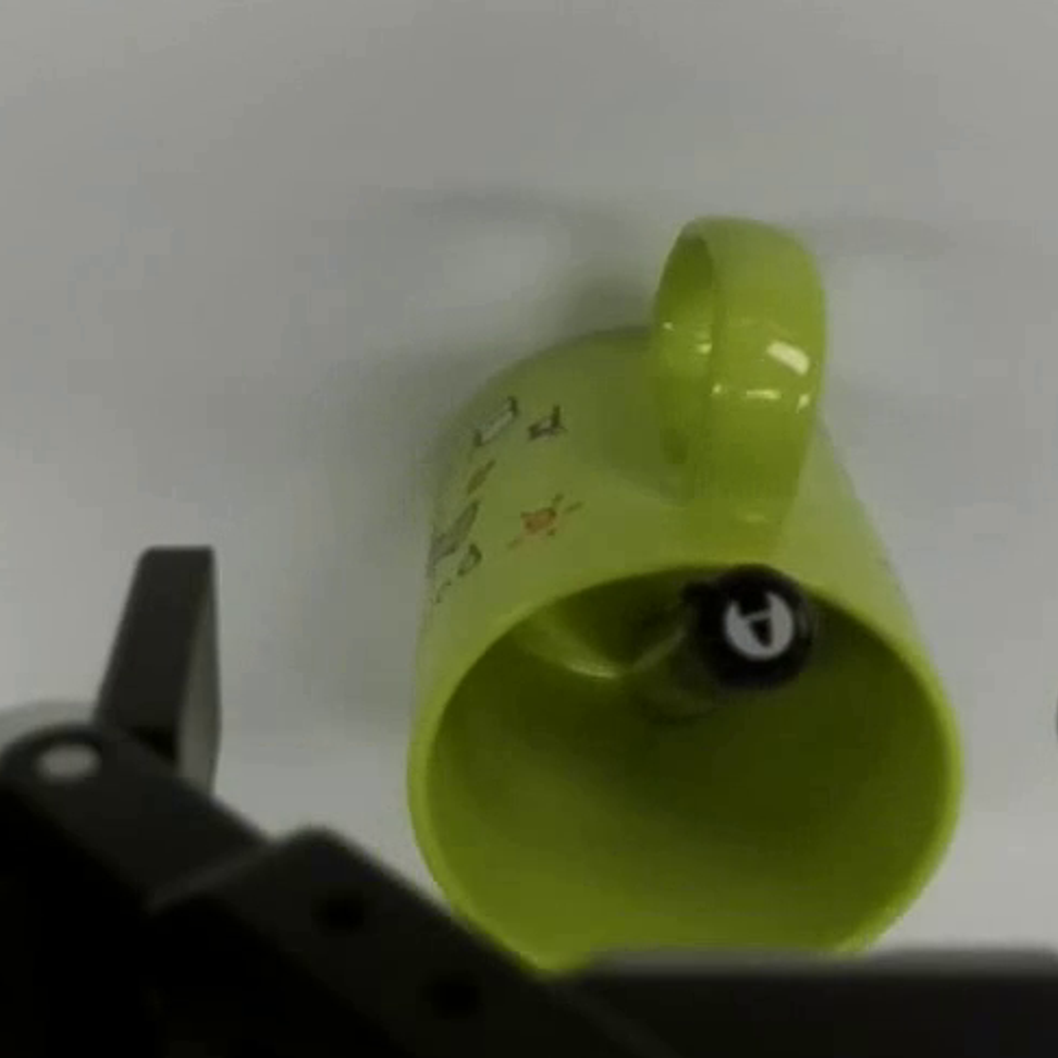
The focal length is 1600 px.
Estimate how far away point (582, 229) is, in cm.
30.8
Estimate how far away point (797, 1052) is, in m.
0.089
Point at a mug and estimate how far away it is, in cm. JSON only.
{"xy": [632, 821], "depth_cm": 28.8}
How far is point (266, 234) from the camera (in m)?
0.314
